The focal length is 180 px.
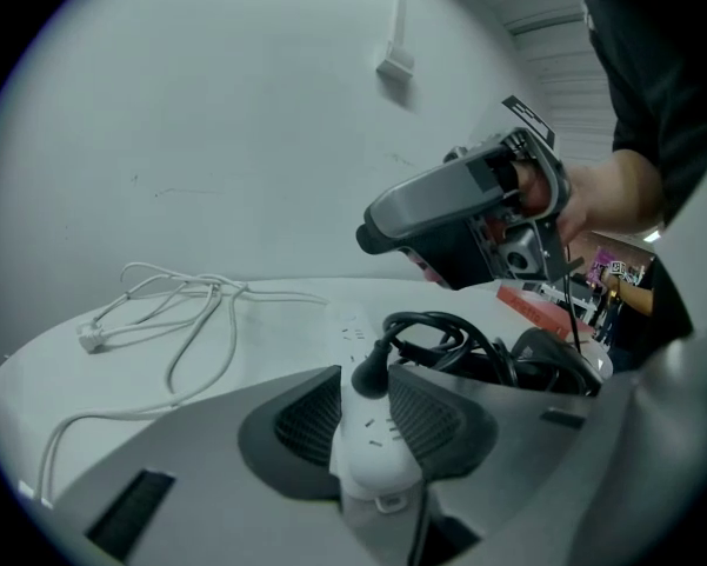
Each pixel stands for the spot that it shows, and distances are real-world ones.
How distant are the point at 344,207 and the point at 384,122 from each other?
0.24 metres

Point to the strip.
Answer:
(378, 441)

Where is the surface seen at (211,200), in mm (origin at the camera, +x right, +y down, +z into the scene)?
(-270, -155, 267)

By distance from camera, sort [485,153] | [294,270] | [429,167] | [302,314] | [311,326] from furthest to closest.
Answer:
[429,167]
[294,270]
[302,314]
[311,326]
[485,153]

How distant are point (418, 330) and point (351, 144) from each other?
15.82 inches

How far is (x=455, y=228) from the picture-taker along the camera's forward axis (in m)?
0.12

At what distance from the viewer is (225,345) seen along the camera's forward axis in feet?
0.57

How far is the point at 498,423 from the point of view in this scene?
0.04m

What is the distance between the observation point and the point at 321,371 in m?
0.09

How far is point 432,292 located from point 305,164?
0.41 metres

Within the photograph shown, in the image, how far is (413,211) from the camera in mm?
81

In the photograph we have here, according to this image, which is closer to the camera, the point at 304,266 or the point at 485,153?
the point at 485,153

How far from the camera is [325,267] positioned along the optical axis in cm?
41.5

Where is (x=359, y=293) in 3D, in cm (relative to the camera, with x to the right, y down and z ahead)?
(1.2, 2.2, 36.3)

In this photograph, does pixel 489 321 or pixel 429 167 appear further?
pixel 429 167

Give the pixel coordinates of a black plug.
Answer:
(372,373)

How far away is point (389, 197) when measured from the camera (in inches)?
3.23

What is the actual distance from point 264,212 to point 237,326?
8.98 inches

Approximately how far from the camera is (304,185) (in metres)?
0.33
